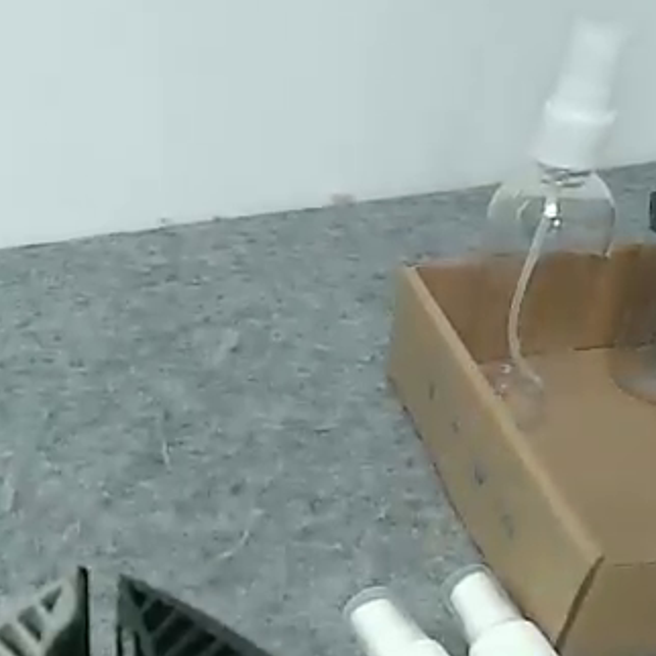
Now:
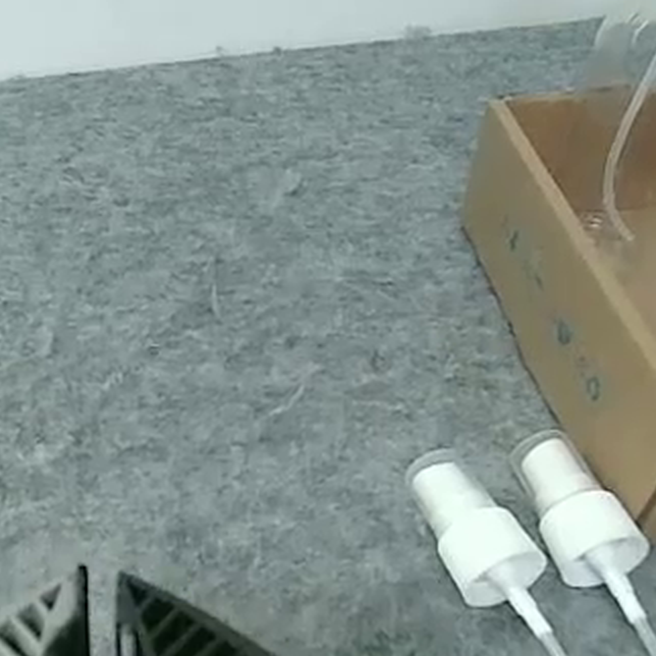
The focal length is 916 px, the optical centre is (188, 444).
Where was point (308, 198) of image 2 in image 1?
[249, 354]
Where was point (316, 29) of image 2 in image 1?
[252, 199]
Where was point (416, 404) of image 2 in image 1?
[353, 543]
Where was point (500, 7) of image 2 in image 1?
[415, 175]
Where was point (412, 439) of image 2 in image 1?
[351, 576]
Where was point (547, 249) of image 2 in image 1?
[459, 399]
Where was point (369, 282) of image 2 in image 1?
[307, 430]
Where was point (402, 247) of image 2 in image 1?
[335, 397]
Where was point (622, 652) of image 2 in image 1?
out of view
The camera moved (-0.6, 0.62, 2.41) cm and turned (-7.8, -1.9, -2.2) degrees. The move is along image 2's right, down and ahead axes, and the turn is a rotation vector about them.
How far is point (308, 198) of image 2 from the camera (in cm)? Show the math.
In image 1: (249, 354)
Lens distortion: small
Corrected for the turn = (249, 354) rotated by (7.8, 1.9, 2.2) degrees = (287, 228)
Disparity in y = 228 - 198 = 30 px
Pixels from centre = 228 - 444 = -216 px
Depth = (focal length * move down - pixels from centre * move ahead) / disparity = (916 * 0.62 - (-216) * 2.41) / 30 = (567.92 - (-520.56)) / 30 = 1088.48 / 30 = 36.3 cm
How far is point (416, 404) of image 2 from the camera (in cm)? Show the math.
In image 1: (353, 543)
Lens distortion: small
Corrected for the turn = (353, 543) rotated by (7.8, 1.9, 2.2) degrees = (382, 425)
Disparity in x = 382 - 416 = -34 px
Pixels from centre = 382 - 188 = 194 px
Depth = (focal length * move right - pixels from centre * move ahead) / disparity = (916 * (-0.6) - 194 * 2.41) / (-34) = (-549.6 - 467.54) / (-34) = -1017.14 / (-34) = 29.9 cm
